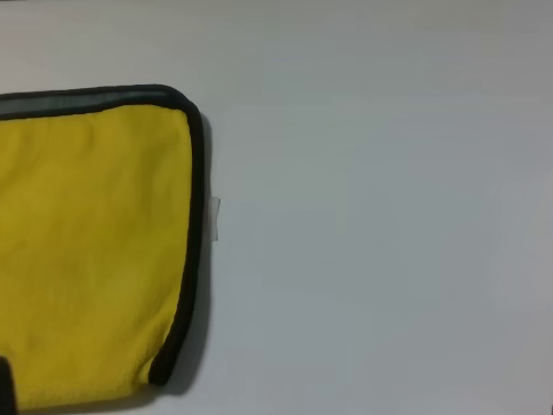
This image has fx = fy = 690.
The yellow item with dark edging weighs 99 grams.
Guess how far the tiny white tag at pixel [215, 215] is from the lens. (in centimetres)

48.7

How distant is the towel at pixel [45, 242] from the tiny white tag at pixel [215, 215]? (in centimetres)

11.5

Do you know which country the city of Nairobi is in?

Nairobi is in Kenya.

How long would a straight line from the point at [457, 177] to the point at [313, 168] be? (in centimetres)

10.2

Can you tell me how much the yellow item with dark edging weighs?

The yellow item with dark edging weighs 99 grams.

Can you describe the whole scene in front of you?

A yellow cloth with dark edging lies at the left on a smooth, pale surface, and a small white tag sticks out from its right side. The rest of the surface is mostly empty. A bit of something dark shows at the lower left edge of the view.

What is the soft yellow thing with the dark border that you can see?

A cloth or towel

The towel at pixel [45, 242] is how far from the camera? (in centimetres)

46.3

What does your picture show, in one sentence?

It shows a yellow cloth with a dark border on a plain, pale grey-white surface.

